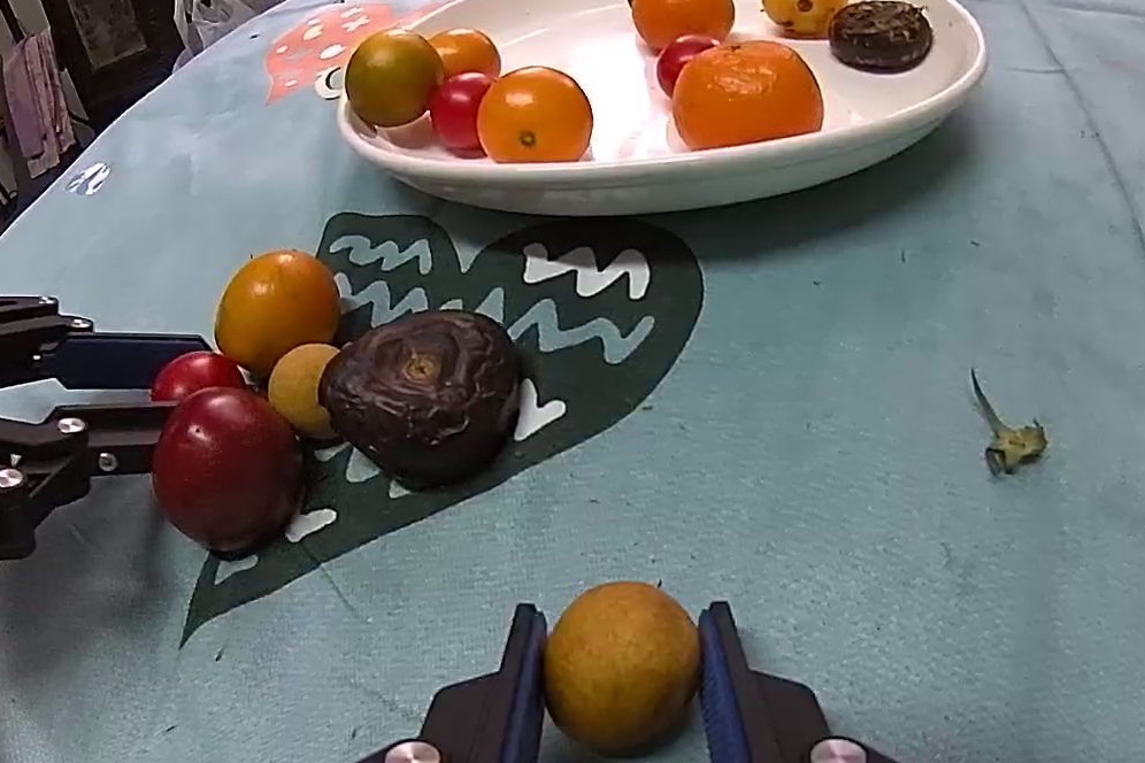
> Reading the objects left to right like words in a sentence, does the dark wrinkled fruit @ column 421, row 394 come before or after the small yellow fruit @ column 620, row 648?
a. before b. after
a
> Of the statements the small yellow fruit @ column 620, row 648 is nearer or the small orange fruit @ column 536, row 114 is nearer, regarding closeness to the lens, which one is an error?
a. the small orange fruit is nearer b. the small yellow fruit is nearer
a
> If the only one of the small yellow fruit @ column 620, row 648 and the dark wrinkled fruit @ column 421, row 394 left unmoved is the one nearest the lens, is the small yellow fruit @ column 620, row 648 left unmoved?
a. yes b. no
a
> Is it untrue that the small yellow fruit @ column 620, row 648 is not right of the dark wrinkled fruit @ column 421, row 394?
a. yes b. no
a
